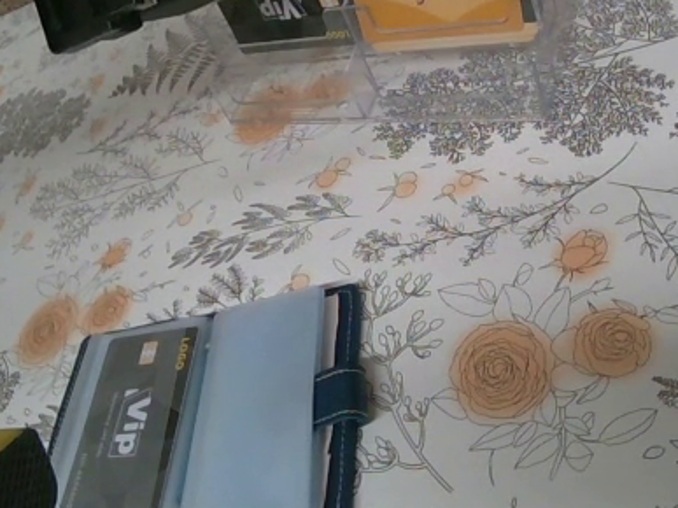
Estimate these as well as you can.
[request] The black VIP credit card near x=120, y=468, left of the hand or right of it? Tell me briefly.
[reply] Confirmed: left.
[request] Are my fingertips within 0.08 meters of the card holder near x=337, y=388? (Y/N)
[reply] N
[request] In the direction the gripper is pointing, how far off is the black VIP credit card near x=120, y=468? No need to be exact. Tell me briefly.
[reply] I'd say 0.14 meters.
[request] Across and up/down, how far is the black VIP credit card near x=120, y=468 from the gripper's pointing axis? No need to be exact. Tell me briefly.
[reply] Move the gripper 0.11 meters left and 0.15 meters down.
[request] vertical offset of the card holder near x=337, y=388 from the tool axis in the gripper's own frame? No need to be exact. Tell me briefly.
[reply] It's 0.11 meters down in the gripper's frame.
